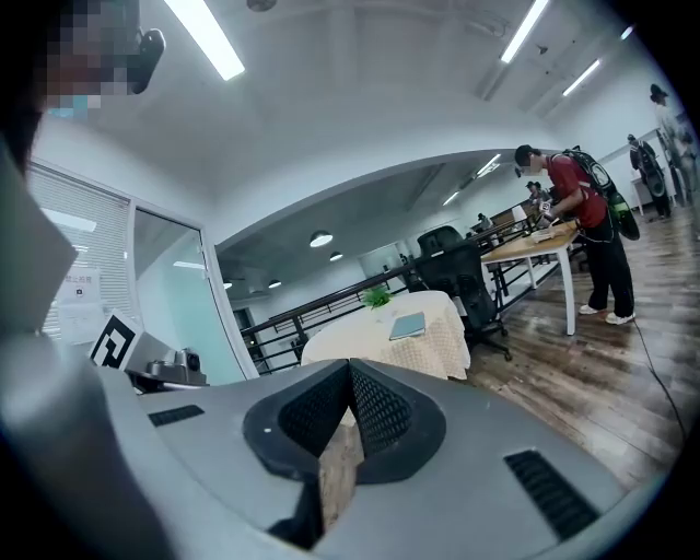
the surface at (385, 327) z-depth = 81.7 cm
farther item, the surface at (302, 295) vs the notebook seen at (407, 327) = The surface at (302, 295)
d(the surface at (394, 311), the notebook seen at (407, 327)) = 38.2 cm
